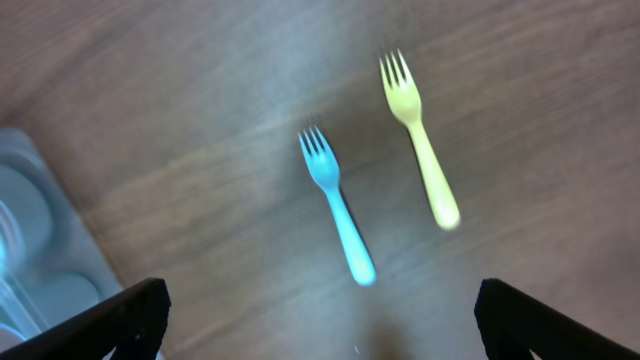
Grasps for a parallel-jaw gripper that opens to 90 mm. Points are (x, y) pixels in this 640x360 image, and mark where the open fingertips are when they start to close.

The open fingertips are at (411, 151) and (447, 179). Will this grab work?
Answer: No

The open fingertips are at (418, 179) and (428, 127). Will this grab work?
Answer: No

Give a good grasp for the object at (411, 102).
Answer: [[402, 157], [441, 140]]

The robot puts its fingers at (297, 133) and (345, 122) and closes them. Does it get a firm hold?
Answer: No

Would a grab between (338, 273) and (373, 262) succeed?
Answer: No

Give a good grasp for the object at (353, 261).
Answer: [[322, 219], [359, 206]]

